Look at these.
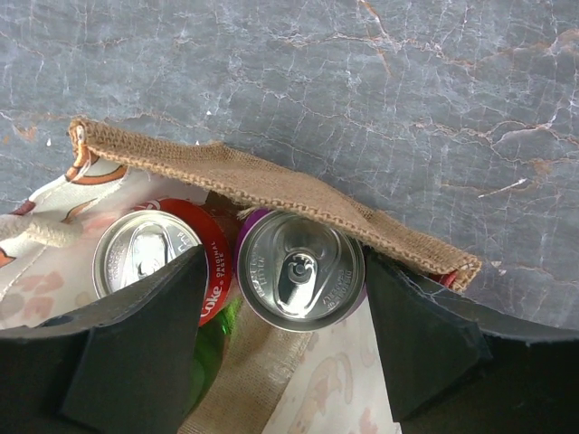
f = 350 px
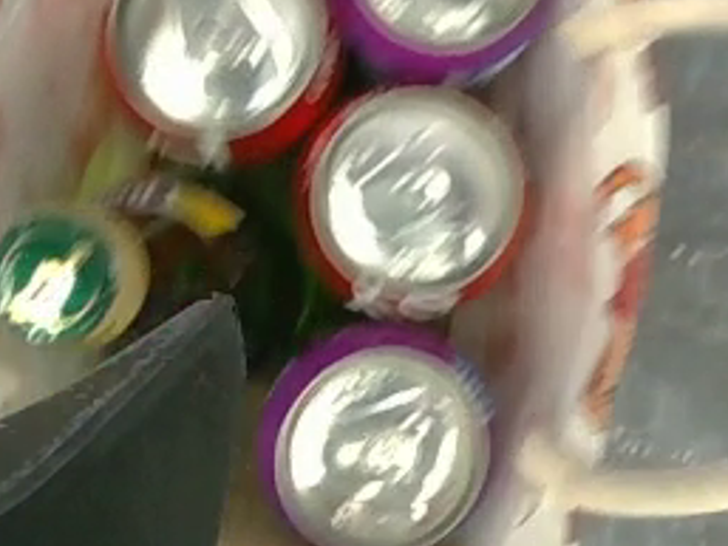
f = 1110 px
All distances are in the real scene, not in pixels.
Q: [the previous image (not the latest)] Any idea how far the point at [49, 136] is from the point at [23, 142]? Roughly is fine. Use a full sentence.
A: As the crow flies, the point at [49, 136] to the point at [23, 142] is 24mm.
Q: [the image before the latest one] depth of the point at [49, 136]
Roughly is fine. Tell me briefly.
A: From the lens, the point at [49, 136] is about 277mm away.
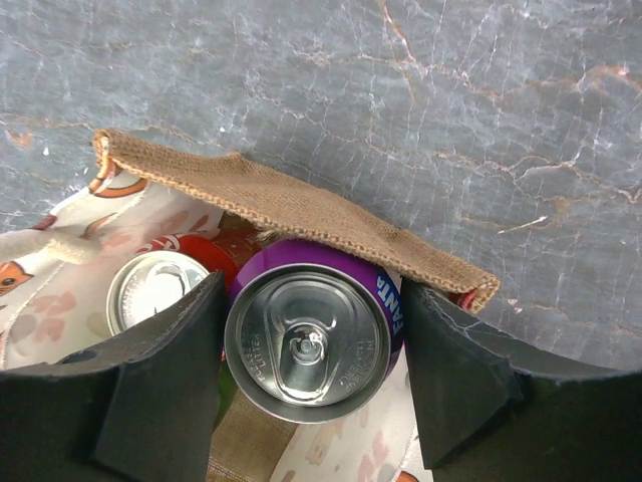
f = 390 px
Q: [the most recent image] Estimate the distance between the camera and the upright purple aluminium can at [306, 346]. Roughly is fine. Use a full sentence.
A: The upright purple aluminium can at [306, 346] has a depth from the camera of 125mm.
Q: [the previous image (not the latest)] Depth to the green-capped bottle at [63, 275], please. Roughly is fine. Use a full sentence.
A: The distance between the lens and the green-capped bottle at [63, 275] is 213mm.
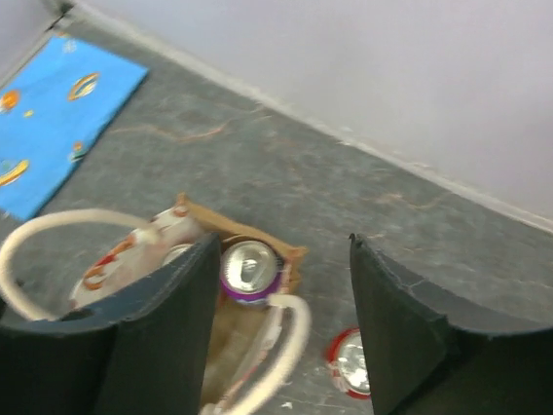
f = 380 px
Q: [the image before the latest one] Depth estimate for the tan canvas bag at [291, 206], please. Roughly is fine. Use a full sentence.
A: The tan canvas bag at [291, 206] appears at a camera distance of 151mm.
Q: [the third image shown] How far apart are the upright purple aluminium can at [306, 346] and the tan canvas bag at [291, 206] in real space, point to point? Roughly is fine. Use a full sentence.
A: From the upright purple aluminium can at [306, 346] to the tan canvas bag at [291, 206] it is 54mm.
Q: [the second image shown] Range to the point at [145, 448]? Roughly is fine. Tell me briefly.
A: The point at [145, 448] sits 114mm from the camera.
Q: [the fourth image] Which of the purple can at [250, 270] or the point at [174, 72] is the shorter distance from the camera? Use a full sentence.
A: Out of the purple can at [250, 270] and the point at [174, 72], closest to the camera is the purple can at [250, 270].
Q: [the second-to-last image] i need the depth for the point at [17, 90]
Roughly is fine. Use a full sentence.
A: Judging by eye, the point at [17, 90] is 281mm from the camera.
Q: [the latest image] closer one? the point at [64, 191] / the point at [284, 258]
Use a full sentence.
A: Weighing the point at [64, 191] against the point at [284, 258] for camera distance, the nearer is the point at [284, 258].
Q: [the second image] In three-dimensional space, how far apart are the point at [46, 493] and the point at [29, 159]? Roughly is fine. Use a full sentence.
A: The segment joining the point at [46, 493] and the point at [29, 159] has a length of 259mm.
